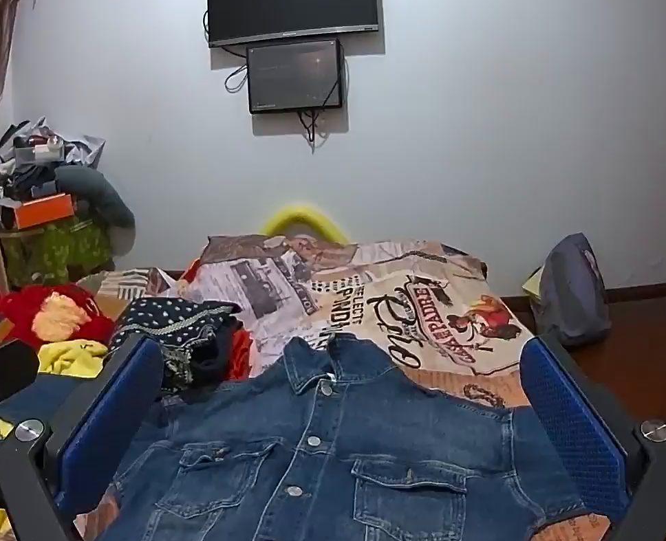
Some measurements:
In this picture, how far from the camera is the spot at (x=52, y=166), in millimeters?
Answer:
1588 mm
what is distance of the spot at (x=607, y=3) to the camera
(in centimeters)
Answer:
134.4 cm
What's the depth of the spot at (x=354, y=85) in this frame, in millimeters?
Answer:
1640 mm
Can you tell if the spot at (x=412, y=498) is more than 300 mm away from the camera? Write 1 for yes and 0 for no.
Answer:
1
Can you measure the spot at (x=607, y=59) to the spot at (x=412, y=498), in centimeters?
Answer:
194.3 cm
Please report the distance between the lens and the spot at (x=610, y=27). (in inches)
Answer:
54.5 in
